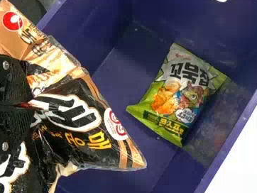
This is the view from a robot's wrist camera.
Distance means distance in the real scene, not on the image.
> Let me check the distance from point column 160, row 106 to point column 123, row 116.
approx. 5.4 centimetres
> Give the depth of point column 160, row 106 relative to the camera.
approx. 38.0 centimetres
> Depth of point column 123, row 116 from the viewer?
approx. 39.5 centimetres
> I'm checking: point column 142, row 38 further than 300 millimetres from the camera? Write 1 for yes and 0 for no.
1
